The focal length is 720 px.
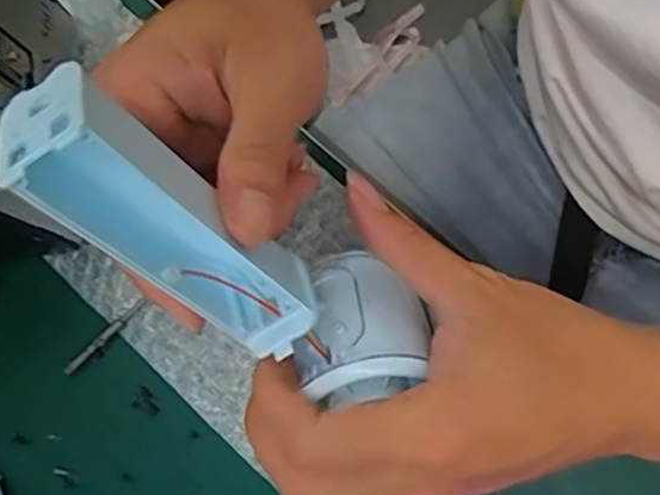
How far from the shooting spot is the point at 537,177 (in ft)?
1.580

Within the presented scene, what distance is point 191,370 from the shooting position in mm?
349

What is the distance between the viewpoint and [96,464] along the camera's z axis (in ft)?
1.163

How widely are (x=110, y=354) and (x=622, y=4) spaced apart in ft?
0.940

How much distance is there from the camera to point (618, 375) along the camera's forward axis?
23.0 cm

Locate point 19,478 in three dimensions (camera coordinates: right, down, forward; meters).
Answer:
(-0.146, 0.110, 0.358)

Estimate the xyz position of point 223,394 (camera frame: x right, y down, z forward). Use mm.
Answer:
(-49, 69, 343)

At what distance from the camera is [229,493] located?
0.340 meters

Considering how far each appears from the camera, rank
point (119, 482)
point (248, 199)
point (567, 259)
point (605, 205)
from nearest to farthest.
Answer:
point (248, 199), point (119, 482), point (605, 205), point (567, 259)

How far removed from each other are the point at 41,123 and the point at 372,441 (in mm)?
126

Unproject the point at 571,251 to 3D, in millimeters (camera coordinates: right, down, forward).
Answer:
(153, 2, 447)

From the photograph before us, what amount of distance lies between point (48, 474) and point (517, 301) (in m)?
0.244

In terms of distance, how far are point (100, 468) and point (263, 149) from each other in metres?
0.207

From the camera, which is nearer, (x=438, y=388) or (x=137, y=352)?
(x=438, y=388)

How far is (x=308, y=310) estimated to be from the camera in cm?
23.8

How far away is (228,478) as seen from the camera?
34.1cm

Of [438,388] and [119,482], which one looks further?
[119,482]

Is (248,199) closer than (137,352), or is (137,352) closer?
(248,199)

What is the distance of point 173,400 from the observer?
352mm

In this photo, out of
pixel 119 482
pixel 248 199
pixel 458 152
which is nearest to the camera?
pixel 248 199

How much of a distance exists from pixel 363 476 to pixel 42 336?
205 mm

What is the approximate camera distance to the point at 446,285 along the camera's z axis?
245mm

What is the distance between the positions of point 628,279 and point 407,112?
0.193 meters
